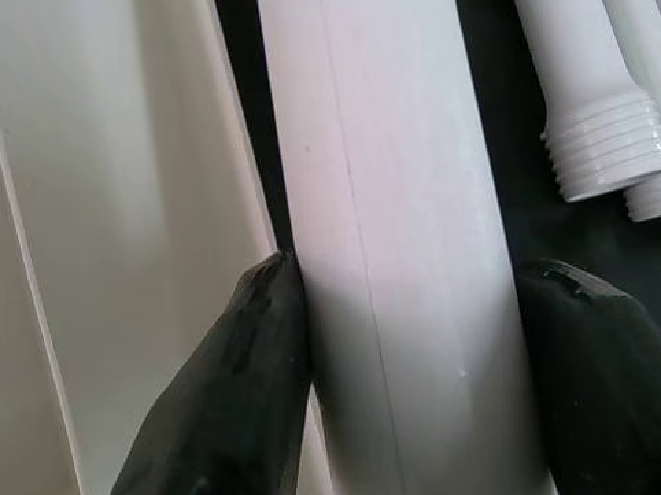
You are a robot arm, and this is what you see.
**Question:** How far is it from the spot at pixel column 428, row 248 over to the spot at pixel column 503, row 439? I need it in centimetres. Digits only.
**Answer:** 2.7

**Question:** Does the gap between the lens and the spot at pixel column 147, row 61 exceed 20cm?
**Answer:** No

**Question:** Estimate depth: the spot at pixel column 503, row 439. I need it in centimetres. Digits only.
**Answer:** 7.3

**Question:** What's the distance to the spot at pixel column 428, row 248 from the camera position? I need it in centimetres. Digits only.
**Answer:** 7.7

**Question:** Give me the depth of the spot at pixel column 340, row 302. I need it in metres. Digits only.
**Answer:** 0.080

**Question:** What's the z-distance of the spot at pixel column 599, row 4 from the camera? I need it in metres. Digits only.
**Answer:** 0.215

